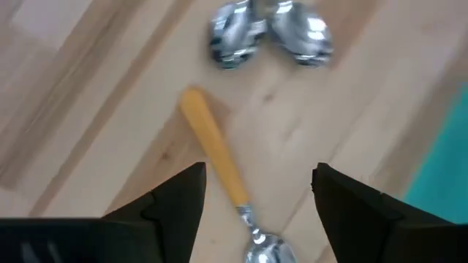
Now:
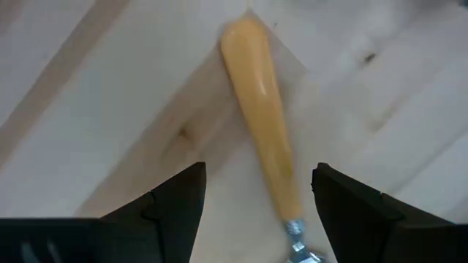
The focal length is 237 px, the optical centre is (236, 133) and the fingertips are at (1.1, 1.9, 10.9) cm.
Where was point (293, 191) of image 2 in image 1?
[241, 184]
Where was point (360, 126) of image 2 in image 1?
[274, 139]
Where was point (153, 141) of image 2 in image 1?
[147, 164]
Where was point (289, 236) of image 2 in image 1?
[245, 220]
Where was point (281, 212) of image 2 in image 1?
[234, 200]
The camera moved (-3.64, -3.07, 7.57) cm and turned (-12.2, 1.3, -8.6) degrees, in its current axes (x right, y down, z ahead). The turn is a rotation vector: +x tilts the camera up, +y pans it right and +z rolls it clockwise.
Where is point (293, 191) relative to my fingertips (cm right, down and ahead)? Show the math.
Match in image 1: (241, 184)
Lens distortion: small
Without the rotation = (241, 184) rotated by (12.2, -1.3, 8.6) degrees = (232, 133)
Shift in x = 232 - 293 = -61 px
Pixels from centre = 232 - 236 = -4 px
Depth = (focal length · move right - pixels from centre · move ahead) / shift = (237 · (-3.64) - (-4) · 7.57) / (-61) = (-862.68 - (-30.28)) / (-61) = -832.4 / (-61) = 13.6 cm
Right of the camera = (x - centre x) · depth / focal length = (293 - 236) · 13.6 / 237 = 3.3 cm
Down from the camera = (y - centre y) · depth / focal length = (191 - 133) · 13.6 / 237 = 3.3 cm
Offset = (right, down, depth) - fingertips = (3.3, 3.3, 13.6) - (1.1, 1.9, 10.9) = (2.2, 1.4, 2.7) cm
Is that point where the fingertips would close? no
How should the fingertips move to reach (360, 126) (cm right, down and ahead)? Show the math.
Match in image 1: (274, 139)
Lens distortion: small
Without the rotation = (274, 139) rotated by (12.2, -1.3, 8.6) degrees = (272, 94)
Shift in x = 272 - 360 = -88 px
Pixels from centre = 272 - 236 = 36 px
Depth = (focal length · move right - pixels from centre · move ahead) / shift = (237 · (-3.64) - 36 · 7.57) / (-88) = (-862.68 - 272.52) / (-88) = -1135.2 / (-88) = 12.9 cm
Right of the camera = (x - centre x) · depth / focal length = (360 - 236) · 12.9 / 237 = 6.7 cm
Down from the camera = (y - centre y) · depth / focal length = (126 - 133) · 12.9 / 237 = -0.4 cm
Offset = (right, down, depth) - fingertips = (6.7, -0.4, 12.9) - (1.1, 1.9, 10.9) = (5.6, -2.3, 2.0) cm
Is that point where the fingertips would close? no
